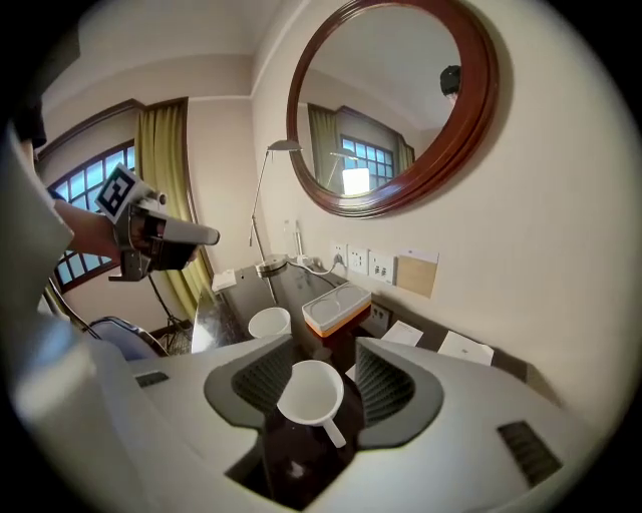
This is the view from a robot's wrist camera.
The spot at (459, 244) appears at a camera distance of 24.1 cm.
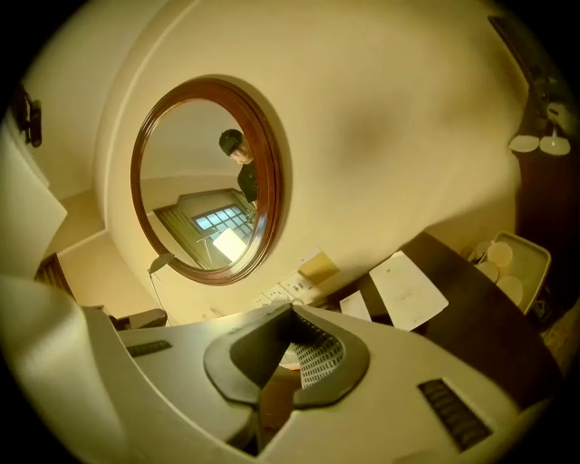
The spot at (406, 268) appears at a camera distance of 28.5 cm.
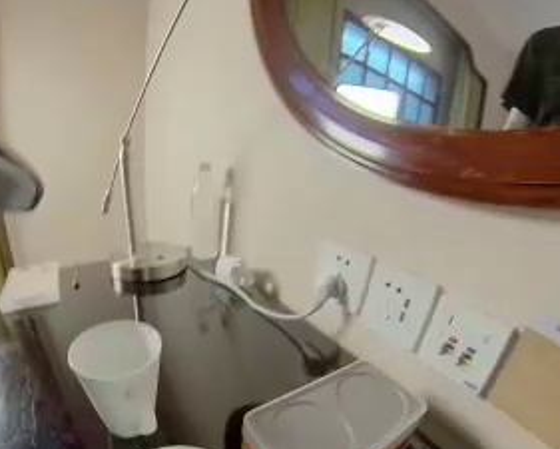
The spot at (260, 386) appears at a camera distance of 32.5 cm.
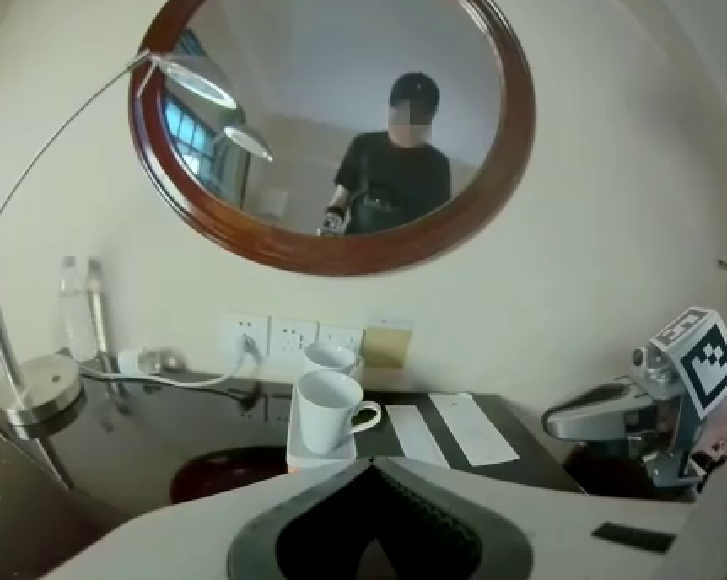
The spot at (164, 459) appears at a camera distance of 25.3 cm.
